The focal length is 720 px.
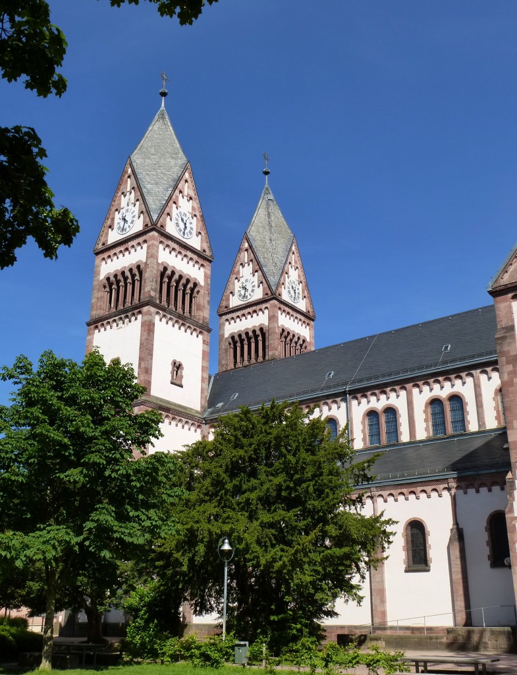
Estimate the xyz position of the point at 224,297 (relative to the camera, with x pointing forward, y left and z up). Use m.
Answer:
(60.84, 2.89, 3.36)

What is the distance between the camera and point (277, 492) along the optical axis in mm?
24125

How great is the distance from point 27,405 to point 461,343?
23.7 meters

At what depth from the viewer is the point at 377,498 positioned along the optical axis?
32500 millimetres

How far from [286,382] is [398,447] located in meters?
11.0

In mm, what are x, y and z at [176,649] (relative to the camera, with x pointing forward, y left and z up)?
(21906, 2478, -9464)

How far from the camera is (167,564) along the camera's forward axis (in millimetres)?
24781

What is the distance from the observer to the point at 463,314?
40.9 metres

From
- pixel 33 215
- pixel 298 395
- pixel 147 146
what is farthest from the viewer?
pixel 147 146

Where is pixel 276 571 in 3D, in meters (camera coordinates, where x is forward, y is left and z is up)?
(21.47, -0.55, -6.96)

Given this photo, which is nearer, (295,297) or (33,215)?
(33,215)

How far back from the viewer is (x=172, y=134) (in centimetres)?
5459

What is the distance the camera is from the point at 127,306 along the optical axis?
46.8 metres

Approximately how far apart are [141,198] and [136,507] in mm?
30939

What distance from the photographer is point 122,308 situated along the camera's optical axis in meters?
47.0

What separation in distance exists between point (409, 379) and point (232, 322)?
2386cm

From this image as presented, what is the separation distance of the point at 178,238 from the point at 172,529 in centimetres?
2964

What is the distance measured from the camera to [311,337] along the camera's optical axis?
61375 millimetres

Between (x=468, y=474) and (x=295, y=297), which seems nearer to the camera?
(x=468, y=474)

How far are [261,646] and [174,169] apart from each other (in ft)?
125

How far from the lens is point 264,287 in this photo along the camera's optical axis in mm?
58719

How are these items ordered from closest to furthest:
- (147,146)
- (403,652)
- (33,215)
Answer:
(33,215), (403,652), (147,146)

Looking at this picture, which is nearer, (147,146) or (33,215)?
(33,215)
